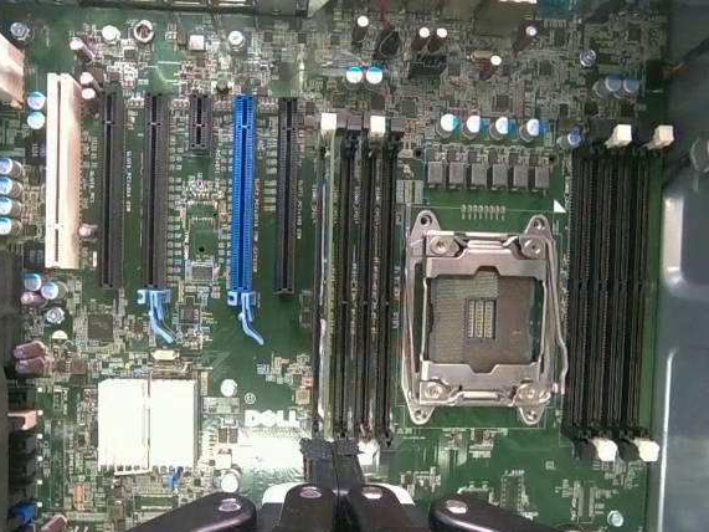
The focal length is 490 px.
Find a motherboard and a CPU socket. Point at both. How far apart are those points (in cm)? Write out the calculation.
Motherboard: pixel (365, 224), depth ≈ 23.5 cm
CPU socket: pixel (483, 344), depth ≈ 23.8 cm
Difference across the image ≈ 8.2 cm
Depth difference = 23.8 − 23.5 = 0.3 cm
Distance = √(difference across the image² + depth difference²) = √(8.2² + 0.3²) = 8.2 cm
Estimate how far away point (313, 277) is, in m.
0.236
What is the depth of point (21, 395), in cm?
22.6
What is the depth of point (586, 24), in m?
0.239
